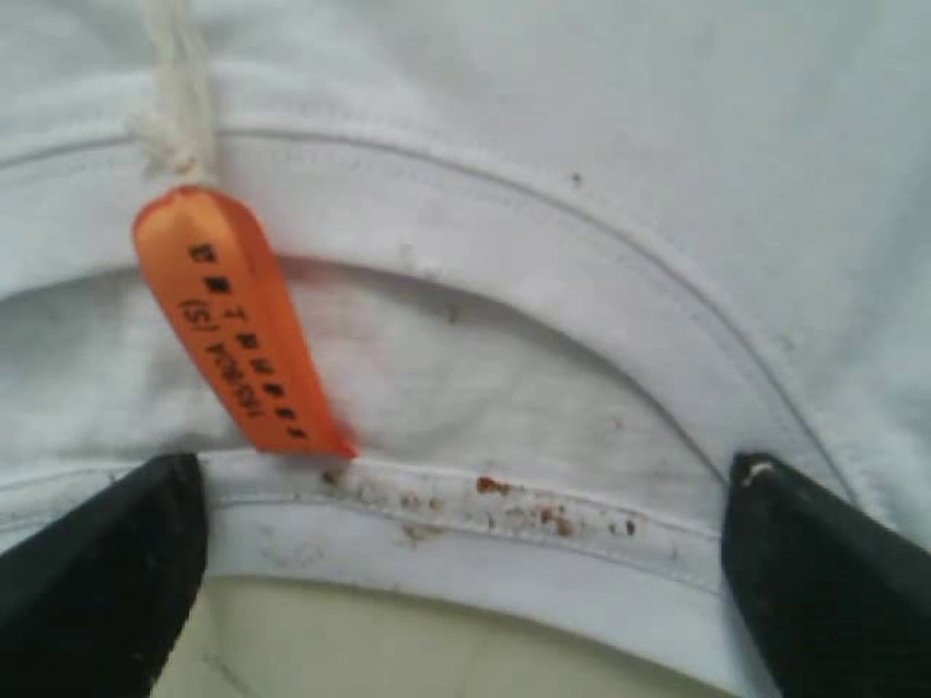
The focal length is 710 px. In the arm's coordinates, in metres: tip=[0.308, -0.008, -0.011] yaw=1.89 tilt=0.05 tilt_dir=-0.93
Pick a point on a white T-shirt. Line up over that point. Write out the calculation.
White T-shirt: pixel (602, 246)
Going straight down, the gripper lands at: (473, 497)
Error right in the image ≈ 0.019 m
Error up in the image ≈ 0.044 m
Image right, in the arm's axes = (cos(yaw), sin(yaw)) = (cos(1.89), sin(1.89)) = (-0.314, 0.949)
Image up, in the arm's axes = (-sin(yaw), cos(yaw)) = (-0.949, -0.314)
Move = error right × image right + error up × image up = 0.019 × (-0.314, 0.949) + 0.044 × (-0.949, -0.314) = (-0.048, 0.004) m
Goal = tip + move = (0.308, -0.008) + (-0.048, 0.004) = (0.260, -0.004) m
Length of the move = √((-0.048)² + 0.004²) = 0.048 m
Lined up already (within 0.02 m)? 0.048 ≥ 0.02, so no
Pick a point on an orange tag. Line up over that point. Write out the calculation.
Orange tag: pixel (211, 272)
Going straight down, the gripper lands at: (473, 497)
Error right in the image ≈ -0.035 m
Error up in the image ≈ 0.044 m
Image right, in the arm's axes = (cos(yaw), sin(yaw)) = (cos(1.89), sin(1.89)) = (-0.314, 0.949)
Image up, in the arm's axes = (-sin(yaw), cos(yaw)) = (-0.949, -0.314)
Move = error right × image right + error up × image up = -0.035 × (-0.314, 0.949) + 0.044 × (-0.949, -0.314) = (-0.031, -0.047) m
Goal = tip + move = (0.308, -0.008) + (-0.031, -0.047) = (0.277, -0.055) m
Length of the move = √((-0.031)² + (-0.047)²) = 0.056 m
Lined up already (within 0.02 m)? 0.056 ≥ 0.02, so no
